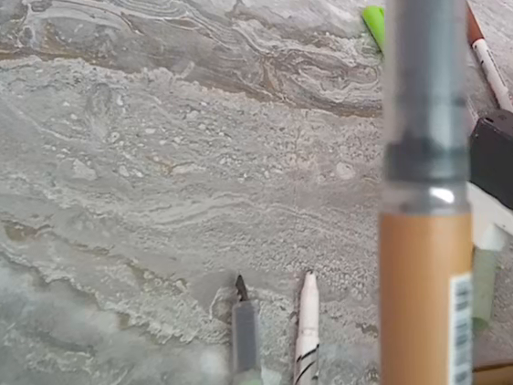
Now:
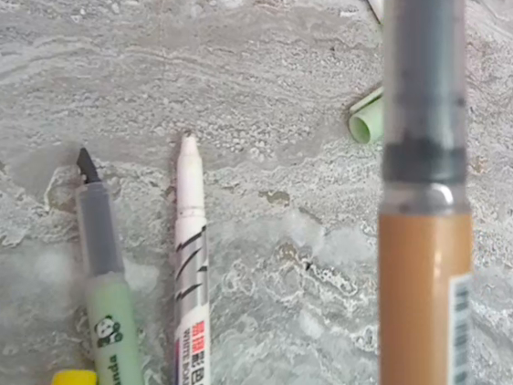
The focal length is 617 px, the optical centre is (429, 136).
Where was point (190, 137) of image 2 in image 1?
[311, 274]
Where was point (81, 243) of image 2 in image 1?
[232, 346]
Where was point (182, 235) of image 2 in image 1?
[301, 349]
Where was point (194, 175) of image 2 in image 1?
[312, 304]
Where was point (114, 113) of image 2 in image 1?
[260, 251]
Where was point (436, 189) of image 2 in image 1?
moved
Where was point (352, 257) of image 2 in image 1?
out of view
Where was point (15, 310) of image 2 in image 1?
out of view
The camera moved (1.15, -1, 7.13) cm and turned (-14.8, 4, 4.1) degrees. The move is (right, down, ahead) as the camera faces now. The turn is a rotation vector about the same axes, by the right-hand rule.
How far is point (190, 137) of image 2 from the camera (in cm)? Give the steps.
Same point in image 1: (311, 274)
Lens distortion: small, but non-square pixels can throw off triangulation
Depth by eye: about 21.6 cm
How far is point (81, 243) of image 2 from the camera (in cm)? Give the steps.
Same point in image 1: (232, 346)
Lens distortion: small, but non-square pixels can throw off triangulation
Depth by eye: about 18.7 cm
